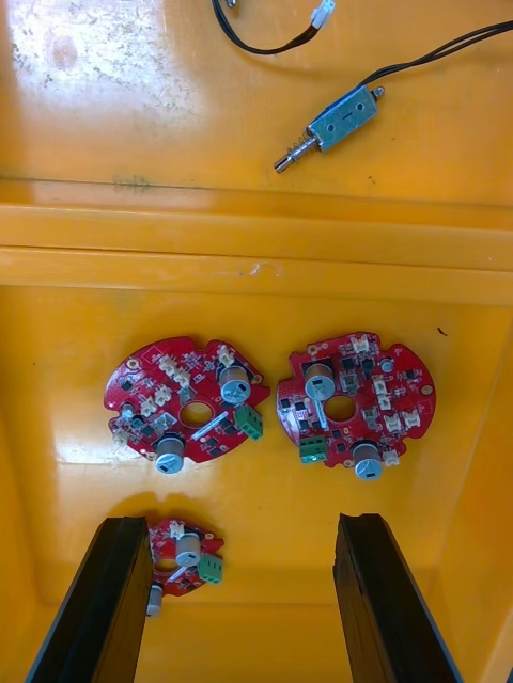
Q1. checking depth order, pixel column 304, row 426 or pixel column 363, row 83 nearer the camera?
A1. pixel column 363, row 83

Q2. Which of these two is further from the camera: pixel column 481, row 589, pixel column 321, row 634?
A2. pixel column 321, row 634

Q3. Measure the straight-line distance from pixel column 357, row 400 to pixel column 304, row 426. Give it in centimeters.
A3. approximately 3.6 cm

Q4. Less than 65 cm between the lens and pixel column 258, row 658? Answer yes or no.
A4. yes

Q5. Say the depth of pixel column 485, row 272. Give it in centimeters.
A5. approximately 16.2 cm

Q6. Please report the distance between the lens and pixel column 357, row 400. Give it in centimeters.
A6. approximately 24.7 cm

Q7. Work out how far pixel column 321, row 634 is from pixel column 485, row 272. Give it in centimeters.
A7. approximately 29.8 cm

